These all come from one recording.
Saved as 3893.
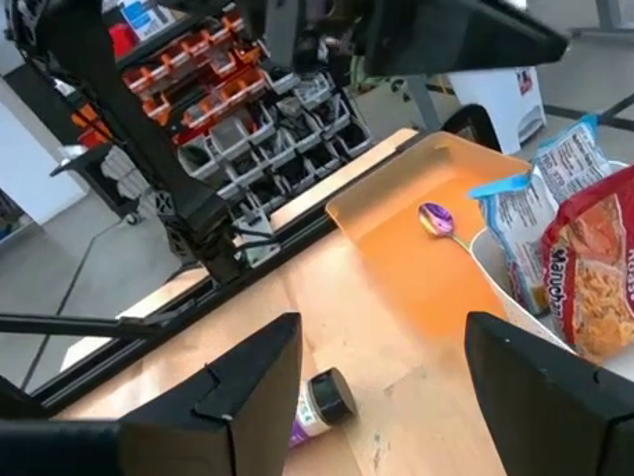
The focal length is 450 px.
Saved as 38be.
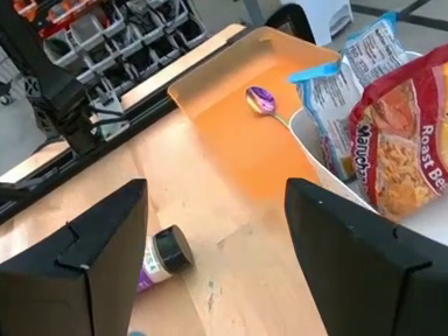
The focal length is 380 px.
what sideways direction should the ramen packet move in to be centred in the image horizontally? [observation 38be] Left
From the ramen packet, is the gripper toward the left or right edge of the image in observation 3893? Left
